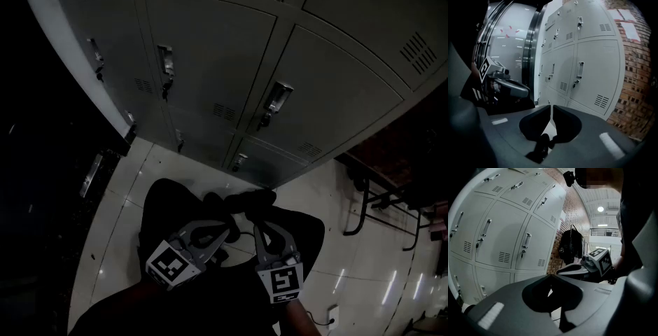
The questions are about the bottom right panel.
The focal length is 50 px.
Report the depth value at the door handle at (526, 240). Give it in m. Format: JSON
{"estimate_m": 0.318}
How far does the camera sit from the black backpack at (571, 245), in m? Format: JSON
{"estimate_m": 1.011}
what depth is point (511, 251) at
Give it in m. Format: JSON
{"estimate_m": 0.259}
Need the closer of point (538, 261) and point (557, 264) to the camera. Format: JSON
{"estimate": "point (538, 261)"}
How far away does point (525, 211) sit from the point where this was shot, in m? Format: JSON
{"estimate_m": 0.271}
